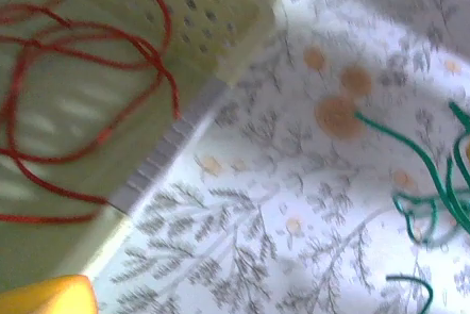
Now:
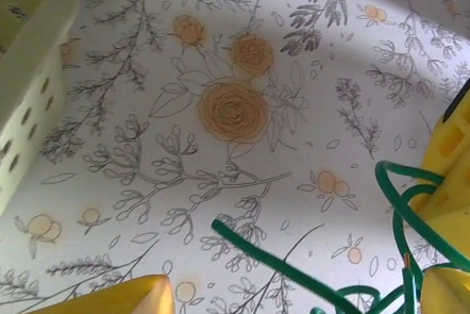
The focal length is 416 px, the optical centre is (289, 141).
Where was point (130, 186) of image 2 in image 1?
[265, 151]
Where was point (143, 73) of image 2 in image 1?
[281, 82]
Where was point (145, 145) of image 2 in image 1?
[277, 127]
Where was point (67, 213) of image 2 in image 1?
[225, 159]
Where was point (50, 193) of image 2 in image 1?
[216, 145]
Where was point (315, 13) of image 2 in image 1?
[405, 59]
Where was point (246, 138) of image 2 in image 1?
[345, 137]
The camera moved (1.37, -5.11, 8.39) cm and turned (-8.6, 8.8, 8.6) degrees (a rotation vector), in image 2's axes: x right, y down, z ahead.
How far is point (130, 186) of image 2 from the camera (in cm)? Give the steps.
In image 1: (265, 151)
Lens distortion: small
Without the rotation = (265, 151) rotated by (8.6, -8.8, -8.6) degrees = (197, 96)
Parallax in y = 96 - 186 = -90 px
Pixels from centre = 96 - 141 = -45 px
Depth = (focal length × move down - pixels from centre × move ahead) / parallax = (416 × (-5.11) - (-45) × 8.39) / (-90) = (-2125.76 - (-377.55)) / (-90) = -1748.21 / (-90) = 19.4 cm
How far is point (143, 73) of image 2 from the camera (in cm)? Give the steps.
In image 1: (281, 82)
Lens distortion: small
Without the rotation = (281, 82) rotated by (8.6, -8.8, -8.6) degrees = (201, 22)
Parallax in x = 201 - 143 = 58 px
Pixels from centre = 201 - 289 = -88 px
Depth = (focal length × move right - pixels from centre × move ahead) / parallax = (416 × 1.37 - (-88) × 8.39) / 58 = (569.92 - (-738.32)) / 58 = 1308.24 / 58 = 22.6 cm
